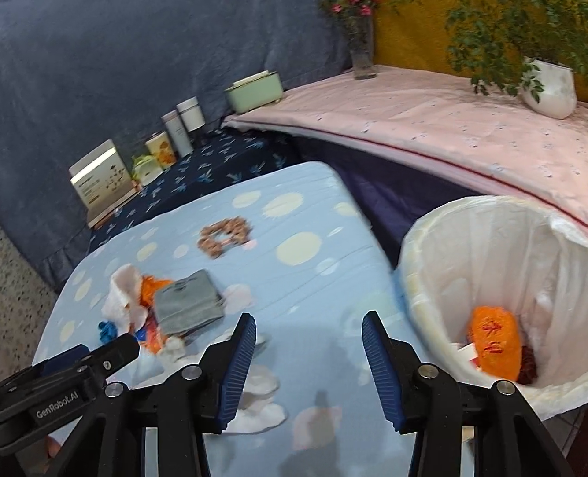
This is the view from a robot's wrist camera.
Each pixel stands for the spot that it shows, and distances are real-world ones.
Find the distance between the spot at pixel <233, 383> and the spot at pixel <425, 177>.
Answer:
57.8 centimeters
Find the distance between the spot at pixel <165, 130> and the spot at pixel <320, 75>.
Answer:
71.1 centimeters
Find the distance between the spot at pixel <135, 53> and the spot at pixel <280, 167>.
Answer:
71.4 centimeters
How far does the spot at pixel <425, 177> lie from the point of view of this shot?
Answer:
53.6 centimeters
